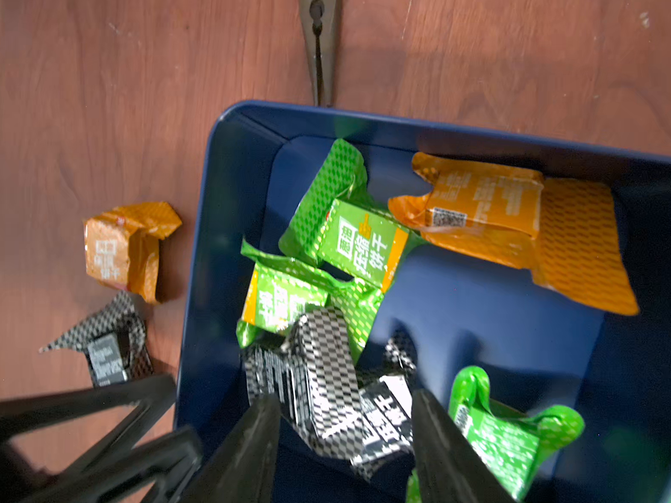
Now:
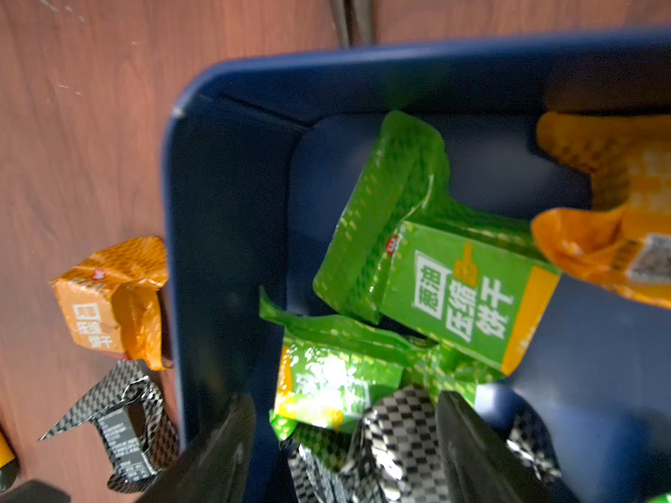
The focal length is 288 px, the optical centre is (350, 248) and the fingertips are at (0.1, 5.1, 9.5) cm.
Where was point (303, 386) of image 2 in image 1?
[263, 300]
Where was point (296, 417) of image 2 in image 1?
[256, 323]
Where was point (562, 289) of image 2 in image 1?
[423, 253]
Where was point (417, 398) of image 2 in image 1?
[335, 314]
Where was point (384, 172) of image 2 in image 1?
[330, 173]
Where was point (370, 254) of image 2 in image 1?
[317, 223]
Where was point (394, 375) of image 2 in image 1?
[322, 297]
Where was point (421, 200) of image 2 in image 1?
[346, 188]
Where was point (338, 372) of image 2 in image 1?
[287, 292]
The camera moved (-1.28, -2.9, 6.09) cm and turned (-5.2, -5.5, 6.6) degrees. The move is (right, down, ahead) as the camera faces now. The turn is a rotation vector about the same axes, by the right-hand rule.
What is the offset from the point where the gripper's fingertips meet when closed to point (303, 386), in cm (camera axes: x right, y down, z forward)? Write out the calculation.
Match in image 1: (263, 300)
Lens distortion: small
Without the rotation = (263, 300) rotated by (5.2, 5.5, -6.6) degrees = (298, 280)
Shift in y = 280 − 386 = -106 px
Pixels from centre = 280 − 248 = 32 px
Depth = (focal length × move down − pixels from centre × move ahead) ÷ shift = (288 × (-2.9) − 32 × 6.09) ÷ (-106) = (-835.2 − 194.88) ÷ (-106) = -1030.08 ÷ (-106) = 9.7 cm
Right of the camera ≈ -1.6 cm
Down from the camera ≈ 4.3 cm
From the fingertips = (right, down, depth) − fingertips = (-1.6, 4.3, 9.7) − (0.1, 5.1, 9.5) = (-1.7, -0.8, 0.2) cm
Would closing now pinch that exact spot? yes
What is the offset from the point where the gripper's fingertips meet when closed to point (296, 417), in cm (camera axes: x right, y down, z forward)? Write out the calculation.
Match in image 1: (256, 323)
Lens distortion: small
Without the rotation = (256, 323) rotated by (5.2, 5.5, -6.6) degrees = (295, 302)
Shift in y = 302 − 417 = -115 px
Pixels from centre = 302 − 248 = 54 px
Depth = (focal length × move down − pixels from centre × move ahead) ÷ shift = (288 × (-2.9) − 54 × 6.09) ÷ (-115) = (-835.2 − 328.86) ÷ (-115) = -1164.06 ÷ (-115) = 10.1 cm
Right of the camera ≈ -1.9 cm
Down from the camera ≈ 5.5 cm
From the fingertips = (right, down, depth) − fingertips = (-1.9, 5.5, 10.1) − (0.1, 5.1, 9.5) = (-2.0, 0.4, 0.6) cm
Would closing now pinch that exact spot? yes
